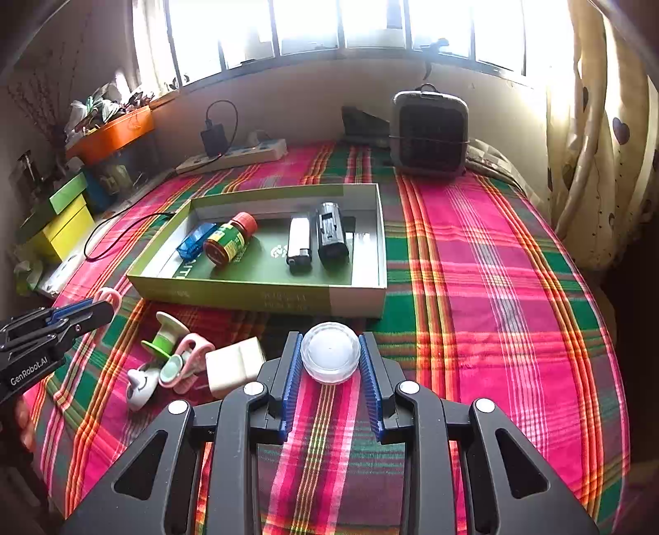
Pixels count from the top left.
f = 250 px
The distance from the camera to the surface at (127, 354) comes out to 0.176 m.
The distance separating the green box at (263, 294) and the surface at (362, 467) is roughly 0.135 m.
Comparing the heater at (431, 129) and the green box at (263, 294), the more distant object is the heater.
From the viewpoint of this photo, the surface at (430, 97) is 0.267 m away.
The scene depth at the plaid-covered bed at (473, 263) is 0.216 m.
